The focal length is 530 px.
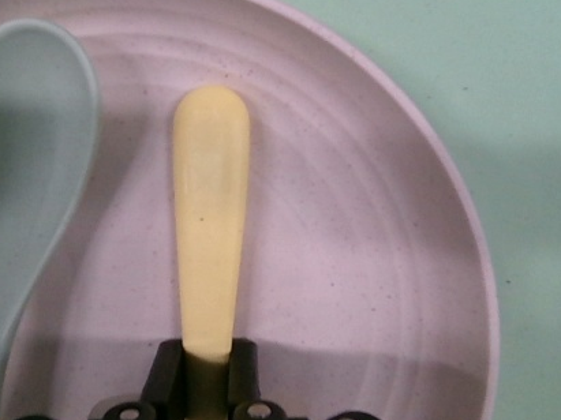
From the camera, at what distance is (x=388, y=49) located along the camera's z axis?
0.508 ft

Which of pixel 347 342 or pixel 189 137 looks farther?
pixel 347 342

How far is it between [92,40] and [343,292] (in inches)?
4.09

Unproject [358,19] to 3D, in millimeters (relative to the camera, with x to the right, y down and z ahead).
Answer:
(23, -56, 153)

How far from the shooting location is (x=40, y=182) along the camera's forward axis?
0.453 ft

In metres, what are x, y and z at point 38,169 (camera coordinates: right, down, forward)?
(-0.065, -0.011, 0.138)

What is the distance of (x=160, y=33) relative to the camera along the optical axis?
0.145 meters

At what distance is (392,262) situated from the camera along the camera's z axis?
0.525 feet

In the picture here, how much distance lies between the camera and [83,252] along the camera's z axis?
0.155 metres

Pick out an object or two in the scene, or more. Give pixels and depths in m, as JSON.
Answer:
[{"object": "plate", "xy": [377, 259], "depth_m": 0.161}, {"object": "green spoon", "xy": [21, 191], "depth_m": 0.137}, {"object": "fork", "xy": [212, 218], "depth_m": 0.144}]

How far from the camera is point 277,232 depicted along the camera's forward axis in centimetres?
15.8

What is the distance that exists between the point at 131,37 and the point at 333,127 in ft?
0.206

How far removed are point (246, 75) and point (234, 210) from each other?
0.127ft

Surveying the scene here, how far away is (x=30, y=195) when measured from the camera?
0.138 m

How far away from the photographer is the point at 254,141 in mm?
153

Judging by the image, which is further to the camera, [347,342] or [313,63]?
[347,342]

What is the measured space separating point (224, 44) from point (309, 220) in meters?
0.057

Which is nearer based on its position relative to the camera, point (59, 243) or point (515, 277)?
point (59, 243)
